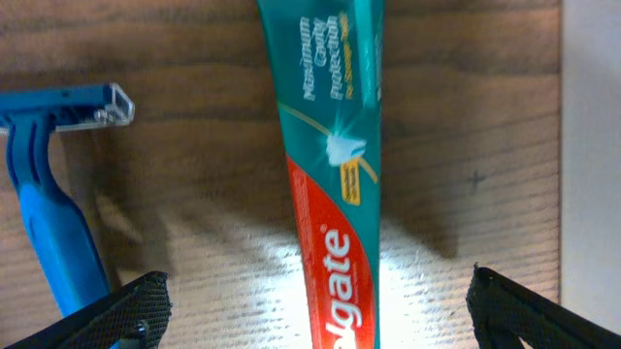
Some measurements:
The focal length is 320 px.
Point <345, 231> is 1.9cm above the tabletop.
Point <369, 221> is 1.8cm above the tabletop.
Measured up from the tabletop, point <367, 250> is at 1.9cm.
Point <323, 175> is 1.7cm above the tabletop.
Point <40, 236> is 1.9cm above the tabletop.
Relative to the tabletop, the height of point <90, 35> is 0.0cm.
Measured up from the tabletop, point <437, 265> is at 0.0cm.
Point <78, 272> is 1.6cm above the tabletop.
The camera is 9.3cm above the tabletop.
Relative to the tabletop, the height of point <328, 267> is 1.9cm.
